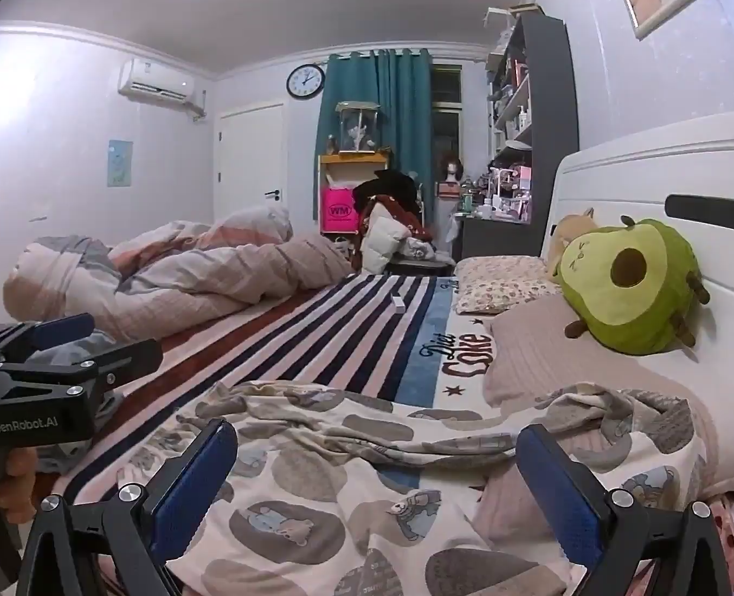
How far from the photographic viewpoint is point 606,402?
28.1cm

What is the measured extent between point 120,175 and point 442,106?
2.85 m

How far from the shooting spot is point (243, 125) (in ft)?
9.84

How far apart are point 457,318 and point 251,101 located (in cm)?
327.0

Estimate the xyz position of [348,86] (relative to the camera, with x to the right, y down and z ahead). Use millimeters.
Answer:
(-184, -1983, 2656)

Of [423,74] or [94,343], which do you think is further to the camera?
[423,74]

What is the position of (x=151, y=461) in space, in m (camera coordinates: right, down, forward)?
(-0.277, 0.199, 0.319)

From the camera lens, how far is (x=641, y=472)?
187mm

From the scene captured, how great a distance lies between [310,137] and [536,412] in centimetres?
319.5

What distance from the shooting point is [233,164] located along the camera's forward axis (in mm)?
3141

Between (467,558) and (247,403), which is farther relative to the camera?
(247,403)

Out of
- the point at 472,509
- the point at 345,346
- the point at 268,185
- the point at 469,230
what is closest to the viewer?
the point at 472,509

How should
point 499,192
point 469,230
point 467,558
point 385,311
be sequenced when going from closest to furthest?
1. point 467,558
2. point 385,311
3. point 469,230
4. point 499,192

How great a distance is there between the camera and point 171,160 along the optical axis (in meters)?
2.54

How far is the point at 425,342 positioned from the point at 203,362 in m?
0.50

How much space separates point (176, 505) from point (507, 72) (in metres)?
2.38

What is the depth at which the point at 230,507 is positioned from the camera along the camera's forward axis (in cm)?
27.9

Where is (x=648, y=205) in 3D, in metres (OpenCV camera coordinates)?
(0.692, -0.253, 0.585)

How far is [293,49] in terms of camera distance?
2.55m

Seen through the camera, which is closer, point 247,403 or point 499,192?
point 247,403

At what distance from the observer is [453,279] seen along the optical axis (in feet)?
4.47

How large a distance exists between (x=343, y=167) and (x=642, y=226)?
268.2 cm

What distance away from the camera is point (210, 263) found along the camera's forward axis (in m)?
0.87
